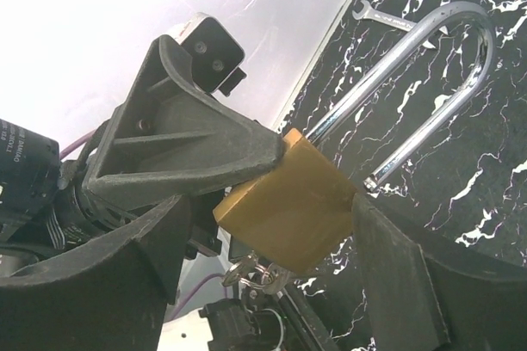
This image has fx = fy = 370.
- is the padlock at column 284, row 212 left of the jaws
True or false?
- False
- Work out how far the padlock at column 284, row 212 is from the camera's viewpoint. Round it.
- 6 inches
